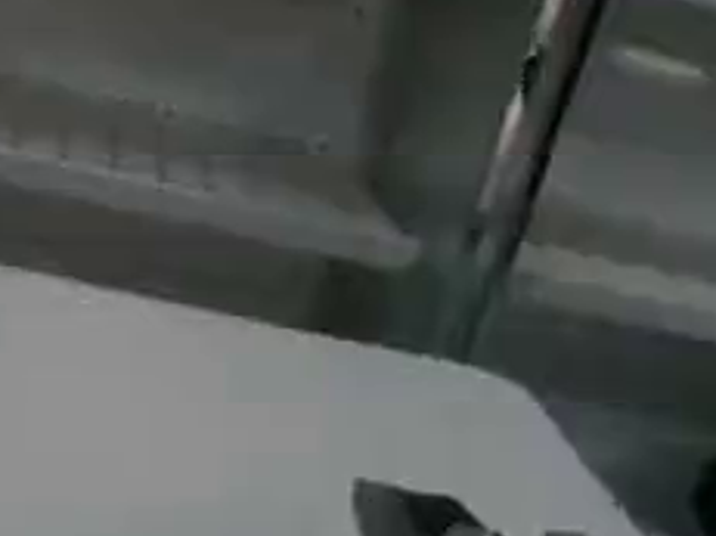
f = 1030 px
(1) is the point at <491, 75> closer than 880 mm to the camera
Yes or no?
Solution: no
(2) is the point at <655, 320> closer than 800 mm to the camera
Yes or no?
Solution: no
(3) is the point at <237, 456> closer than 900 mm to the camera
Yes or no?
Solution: yes
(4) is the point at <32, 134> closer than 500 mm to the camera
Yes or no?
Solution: no
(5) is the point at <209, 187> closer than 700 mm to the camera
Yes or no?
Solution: no
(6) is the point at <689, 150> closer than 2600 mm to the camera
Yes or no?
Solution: yes
